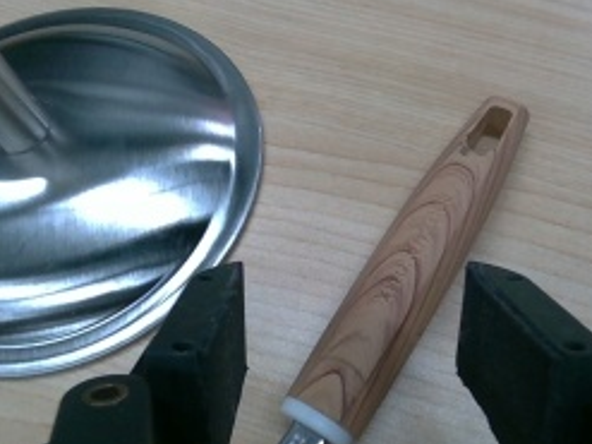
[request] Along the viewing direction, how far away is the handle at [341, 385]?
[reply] 12.6 cm.
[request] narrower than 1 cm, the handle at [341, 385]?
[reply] Nope.
